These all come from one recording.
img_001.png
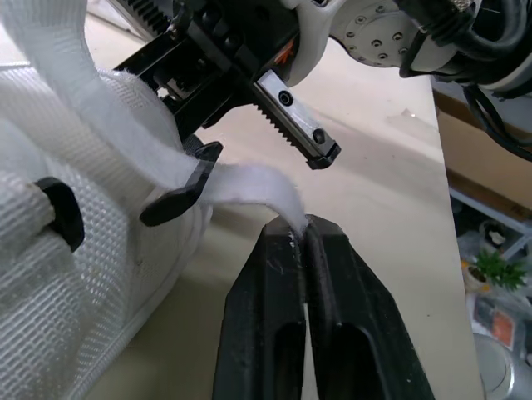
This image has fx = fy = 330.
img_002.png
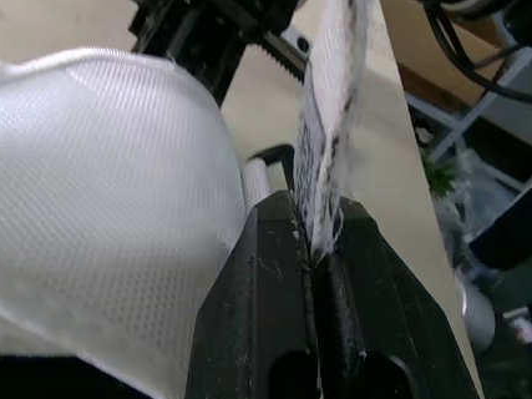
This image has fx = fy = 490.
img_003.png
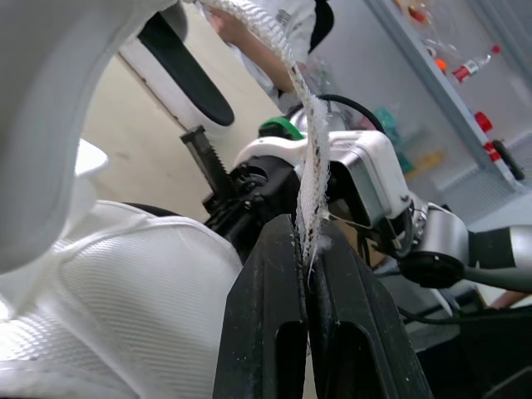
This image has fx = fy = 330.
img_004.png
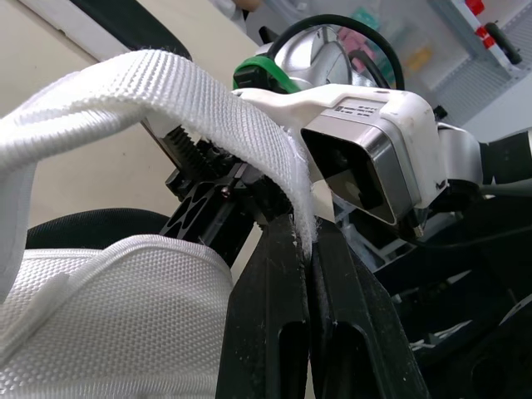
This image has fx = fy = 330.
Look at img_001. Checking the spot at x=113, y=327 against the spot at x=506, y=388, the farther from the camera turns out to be the spot at x=506, y=388.
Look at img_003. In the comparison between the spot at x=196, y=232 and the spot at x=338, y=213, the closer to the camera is the spot at x=196, y=232.
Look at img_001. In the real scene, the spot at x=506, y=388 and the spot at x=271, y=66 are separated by 315 mm, point to point.
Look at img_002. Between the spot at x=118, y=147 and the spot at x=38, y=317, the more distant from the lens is the spot at x=118, y=147.
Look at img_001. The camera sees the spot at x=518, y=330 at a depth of 1051 mm.
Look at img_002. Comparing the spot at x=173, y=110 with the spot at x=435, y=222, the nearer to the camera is the spot at x=173, y=110.
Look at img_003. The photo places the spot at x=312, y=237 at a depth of 76 mm.
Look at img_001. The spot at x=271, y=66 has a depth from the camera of 117 mm.
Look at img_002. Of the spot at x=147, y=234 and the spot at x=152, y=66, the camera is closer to the spot at x=147, y=234.
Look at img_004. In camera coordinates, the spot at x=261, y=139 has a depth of 81 mm.
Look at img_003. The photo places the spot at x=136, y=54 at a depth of 295 mm.
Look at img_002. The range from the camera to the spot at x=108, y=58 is 126 mm.
